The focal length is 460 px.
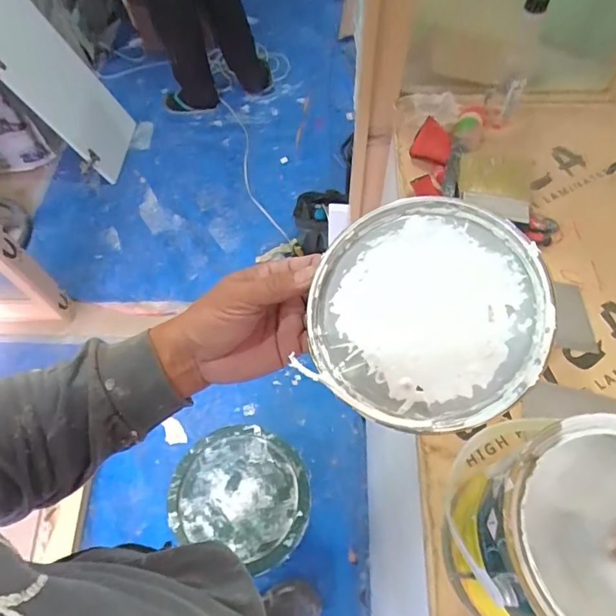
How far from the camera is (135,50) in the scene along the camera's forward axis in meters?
2.267

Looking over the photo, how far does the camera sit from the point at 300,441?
4.632ft

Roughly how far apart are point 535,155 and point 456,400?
2.081ft

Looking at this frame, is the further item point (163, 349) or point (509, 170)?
point (509, 170)

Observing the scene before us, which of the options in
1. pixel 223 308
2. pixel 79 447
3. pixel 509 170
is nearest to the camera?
pixel 223 308

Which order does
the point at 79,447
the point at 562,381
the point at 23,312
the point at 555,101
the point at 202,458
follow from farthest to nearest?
the point at 23,312 → the point at 202,458 → the point at 555,101 → the point at 562,381 → the point at 79,447

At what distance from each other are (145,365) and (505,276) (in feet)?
0.884

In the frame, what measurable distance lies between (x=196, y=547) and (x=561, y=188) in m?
0.720

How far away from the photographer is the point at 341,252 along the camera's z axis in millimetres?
319

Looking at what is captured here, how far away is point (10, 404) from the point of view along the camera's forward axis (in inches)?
13.66

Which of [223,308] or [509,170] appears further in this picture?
[509,170]

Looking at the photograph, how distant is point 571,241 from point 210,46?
2.270 m

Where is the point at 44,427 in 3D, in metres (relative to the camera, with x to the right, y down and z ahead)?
(-0.197, 0.089, 0.341)

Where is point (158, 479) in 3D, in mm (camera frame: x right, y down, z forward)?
(-437, 501, 1338)

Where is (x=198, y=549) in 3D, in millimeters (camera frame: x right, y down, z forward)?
(-109, 242, 457)

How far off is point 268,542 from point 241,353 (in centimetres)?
75.3

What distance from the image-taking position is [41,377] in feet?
1.205

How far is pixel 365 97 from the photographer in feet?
2.809

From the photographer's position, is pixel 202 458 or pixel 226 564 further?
pixel 202 458

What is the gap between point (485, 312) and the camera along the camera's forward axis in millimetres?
279

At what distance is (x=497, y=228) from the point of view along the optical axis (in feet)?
0.945

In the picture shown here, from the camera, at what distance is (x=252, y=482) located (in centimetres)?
102.4

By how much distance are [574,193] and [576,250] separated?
0.113 metres
